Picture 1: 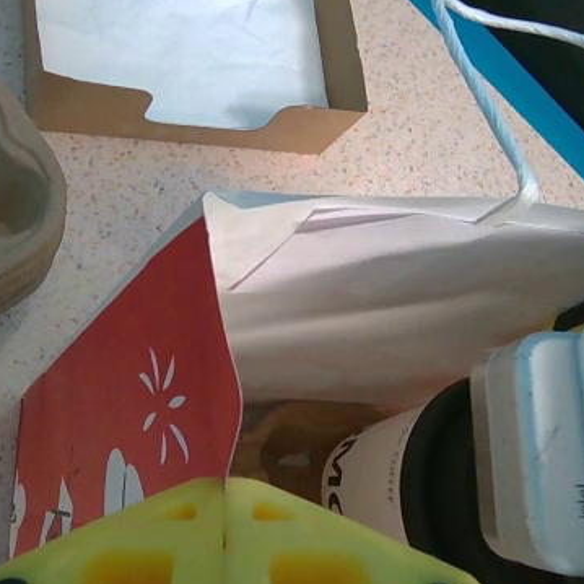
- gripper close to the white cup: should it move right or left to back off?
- Left
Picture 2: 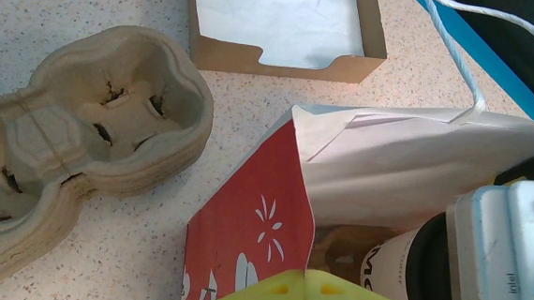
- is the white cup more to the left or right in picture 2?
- Right
